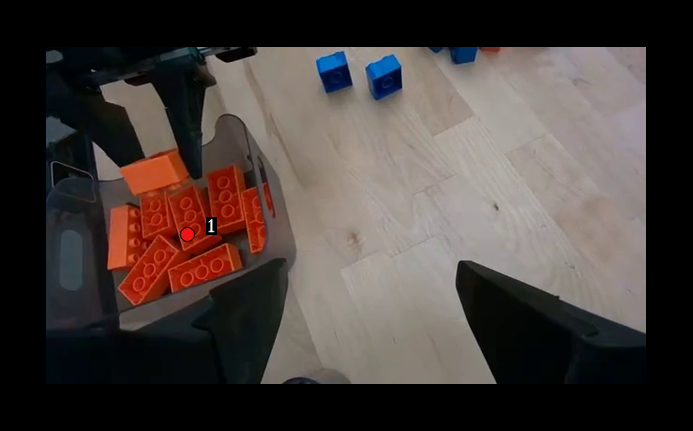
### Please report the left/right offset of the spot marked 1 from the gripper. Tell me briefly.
For the spot marked 1: 16.9 cm left.

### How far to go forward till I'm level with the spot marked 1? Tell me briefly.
17.6 cm forward.

